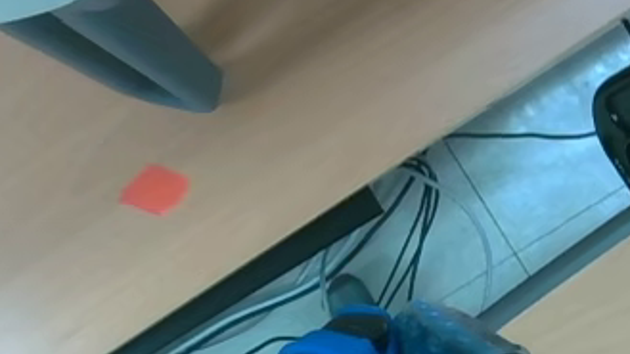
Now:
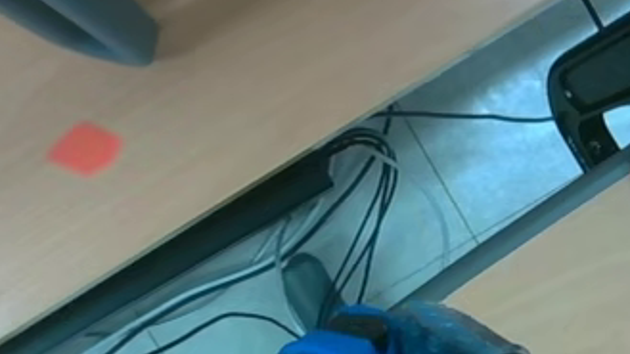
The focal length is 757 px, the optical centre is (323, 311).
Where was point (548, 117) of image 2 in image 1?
[588, 134]
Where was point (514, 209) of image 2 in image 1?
[555, 225]
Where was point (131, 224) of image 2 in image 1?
[198, 261]
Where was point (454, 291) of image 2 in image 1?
[514, 318]
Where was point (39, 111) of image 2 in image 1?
[110, 157]
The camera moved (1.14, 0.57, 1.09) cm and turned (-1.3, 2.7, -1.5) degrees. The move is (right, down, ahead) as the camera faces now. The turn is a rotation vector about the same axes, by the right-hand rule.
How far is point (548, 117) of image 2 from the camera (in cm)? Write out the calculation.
Same point in image 1: (588, 134)
Lens distortion: small
Without the rotation = (588, 134) rotated by (1.3, -2.7, 1.5) degrees = (555, 125)
Disparity in y = 125 - 117 = 8 px, too small to triangulate
Estimated depth ≈ 98.3 cm
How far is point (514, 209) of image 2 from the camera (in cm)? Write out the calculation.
Same point in image 1: (555, 225)
Lens distortion: small
Without the rotation = (555, 225) rotated by (1.3, -2.7, 1.5) degrees = (519, 214)
Disparity in x = 519 - 514 = 5 px, too small to triangulate
Estimated depth ≈ 100.2 cm
